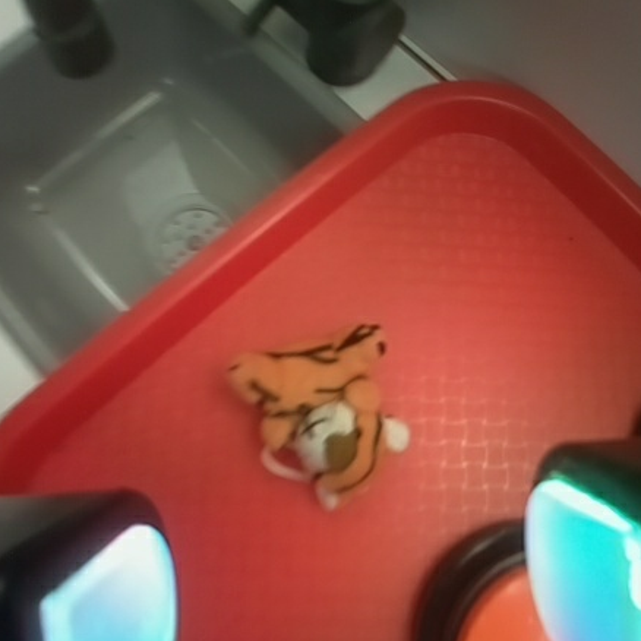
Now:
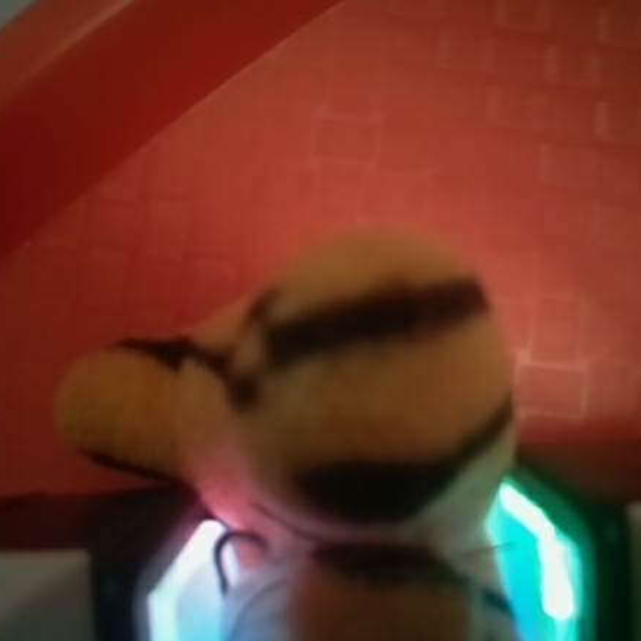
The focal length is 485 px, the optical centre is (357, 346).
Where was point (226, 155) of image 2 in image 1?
[270, 293]
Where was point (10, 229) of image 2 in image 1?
[191, 324]
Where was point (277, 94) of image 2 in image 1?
[287, 270]
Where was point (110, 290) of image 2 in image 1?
[231, 344]
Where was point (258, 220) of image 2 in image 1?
[284, 316]
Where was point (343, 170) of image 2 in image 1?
[313, 296]
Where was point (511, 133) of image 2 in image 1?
[373, 279]
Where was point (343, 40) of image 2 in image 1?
[310, 248]
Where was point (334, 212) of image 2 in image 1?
[311, 312]
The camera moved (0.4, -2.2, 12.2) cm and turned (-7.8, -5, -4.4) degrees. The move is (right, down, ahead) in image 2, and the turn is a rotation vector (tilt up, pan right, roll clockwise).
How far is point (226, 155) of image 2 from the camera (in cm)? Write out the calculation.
Same point in image 1: (270, 293)
Lens distortion: small
Without the rotation = (270, 293) rotated by (7.8, 5, 4.4) degrees = (318, 221)
Shift in x = 318 - 226 = 92 px
Pixels from centre = 318 - 357 = -39 px
Depth = (focal length * move right - pixels from centre * move ahead) / shift = (485 * 0.4 - (-39) * 12.2) / 92 = (194 - (-475.8)) / 92 = 669.8 / 92 = 7.3 cm
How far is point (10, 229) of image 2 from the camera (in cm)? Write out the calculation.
Same point in image 1: (191, 324)
Lens distortion: too large to triangulate
Depth ~ 6.7 cm
